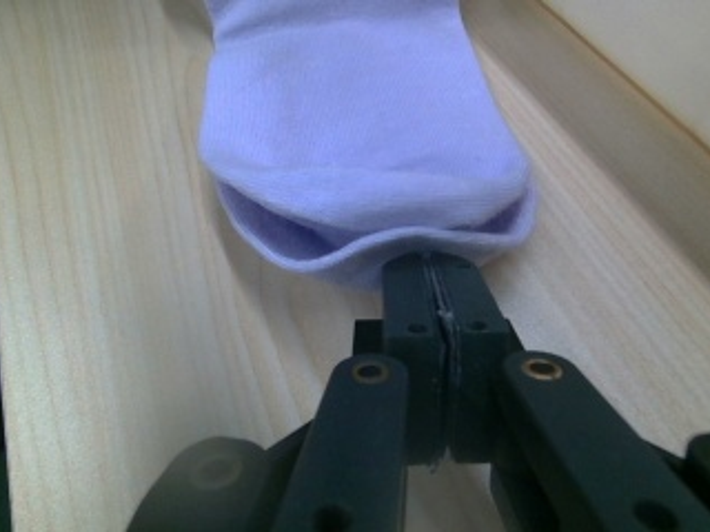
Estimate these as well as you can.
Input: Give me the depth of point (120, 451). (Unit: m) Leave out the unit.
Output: 0.107
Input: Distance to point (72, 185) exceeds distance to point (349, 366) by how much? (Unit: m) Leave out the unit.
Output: 0.079
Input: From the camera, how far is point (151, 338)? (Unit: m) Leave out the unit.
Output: 0.119
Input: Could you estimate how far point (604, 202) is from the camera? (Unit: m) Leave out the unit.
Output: 0.121
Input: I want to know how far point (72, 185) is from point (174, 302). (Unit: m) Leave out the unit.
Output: 0.054
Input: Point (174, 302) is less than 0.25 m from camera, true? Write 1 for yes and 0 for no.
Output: 1
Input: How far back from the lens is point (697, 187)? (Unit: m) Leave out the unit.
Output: 0.120
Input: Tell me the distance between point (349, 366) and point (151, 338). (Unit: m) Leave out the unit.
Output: 0.072
